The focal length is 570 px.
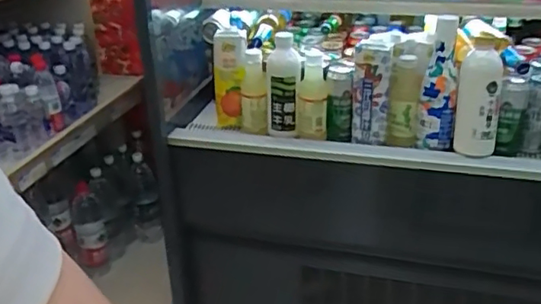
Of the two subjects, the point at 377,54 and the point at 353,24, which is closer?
the point at 377,54

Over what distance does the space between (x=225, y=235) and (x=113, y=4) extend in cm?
104.8

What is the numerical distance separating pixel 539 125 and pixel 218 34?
2.384ft

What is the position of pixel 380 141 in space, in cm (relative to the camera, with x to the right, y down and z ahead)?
(24.4, -2.4, 126.4)

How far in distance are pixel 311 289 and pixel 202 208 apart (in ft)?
1.112

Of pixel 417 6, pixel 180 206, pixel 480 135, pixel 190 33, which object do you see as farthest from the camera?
pixel 190 33

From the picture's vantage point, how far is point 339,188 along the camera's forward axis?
4.101ft

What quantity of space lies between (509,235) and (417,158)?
260 millimetres

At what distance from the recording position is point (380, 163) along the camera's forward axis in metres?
1.182

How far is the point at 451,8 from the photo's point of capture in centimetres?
122.6

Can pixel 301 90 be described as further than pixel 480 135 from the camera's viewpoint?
Yes

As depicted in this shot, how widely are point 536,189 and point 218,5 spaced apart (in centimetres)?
89.4

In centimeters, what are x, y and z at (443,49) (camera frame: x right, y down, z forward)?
(34.2, -20.1, 112.4)

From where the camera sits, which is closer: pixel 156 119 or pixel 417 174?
pixel 417 174

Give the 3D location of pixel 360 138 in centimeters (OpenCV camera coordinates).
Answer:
(19.8, -3.0, 125.3)

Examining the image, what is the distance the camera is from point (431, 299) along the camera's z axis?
4.356 feet

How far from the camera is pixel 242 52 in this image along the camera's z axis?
132.1cm

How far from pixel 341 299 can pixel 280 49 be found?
628 mm

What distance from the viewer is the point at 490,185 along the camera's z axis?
1.130m

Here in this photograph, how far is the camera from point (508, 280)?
123.0cm

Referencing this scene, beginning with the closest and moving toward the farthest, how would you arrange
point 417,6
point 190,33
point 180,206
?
point 417,6
point 180,206
point 190,33

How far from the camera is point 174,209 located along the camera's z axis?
1.461 m

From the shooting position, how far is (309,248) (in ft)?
4.428
